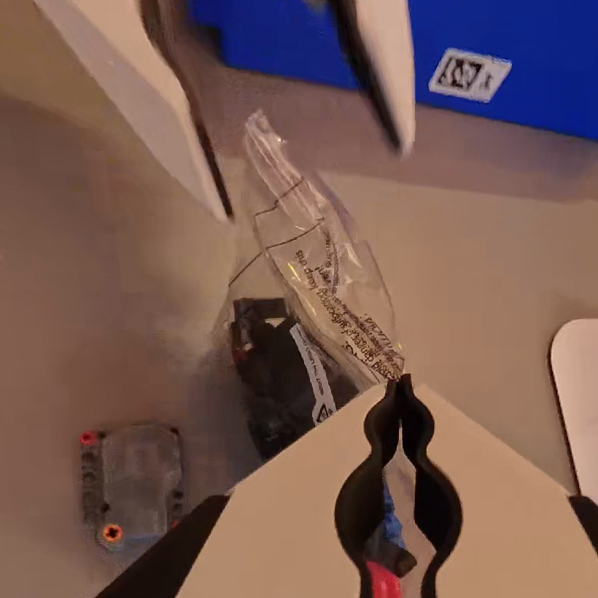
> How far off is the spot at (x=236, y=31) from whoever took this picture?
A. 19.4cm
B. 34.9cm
B
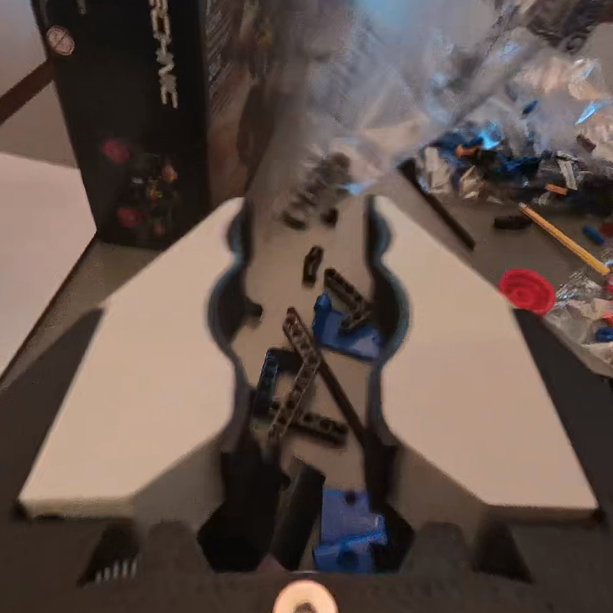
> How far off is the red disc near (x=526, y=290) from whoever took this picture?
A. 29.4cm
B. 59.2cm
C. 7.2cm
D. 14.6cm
A
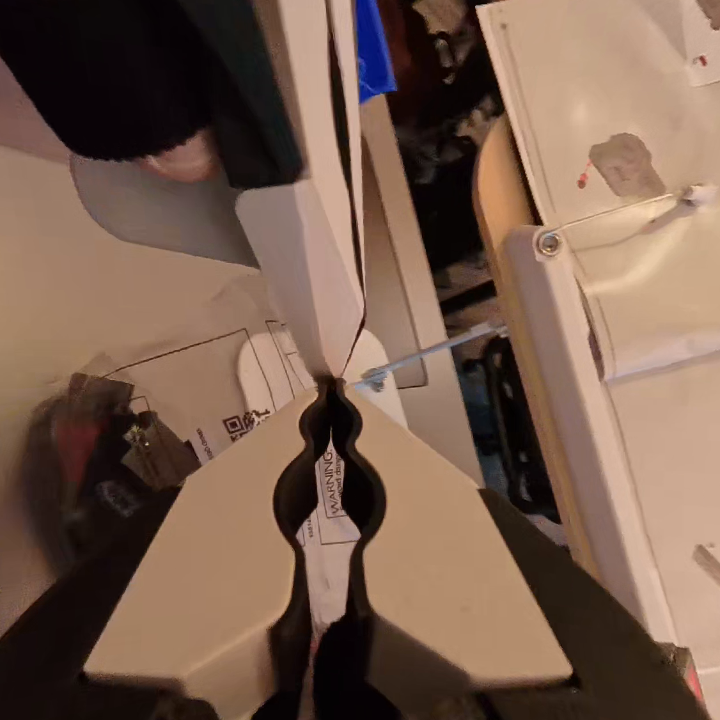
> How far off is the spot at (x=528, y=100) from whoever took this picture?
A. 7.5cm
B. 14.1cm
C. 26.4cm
C
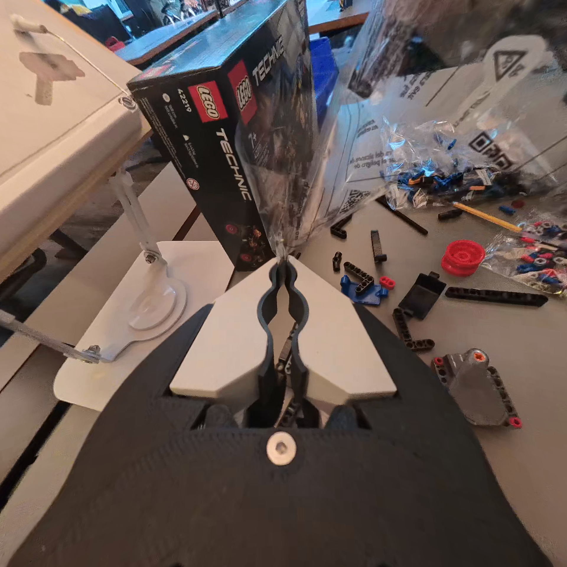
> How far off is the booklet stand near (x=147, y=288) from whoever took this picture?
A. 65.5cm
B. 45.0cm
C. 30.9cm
C
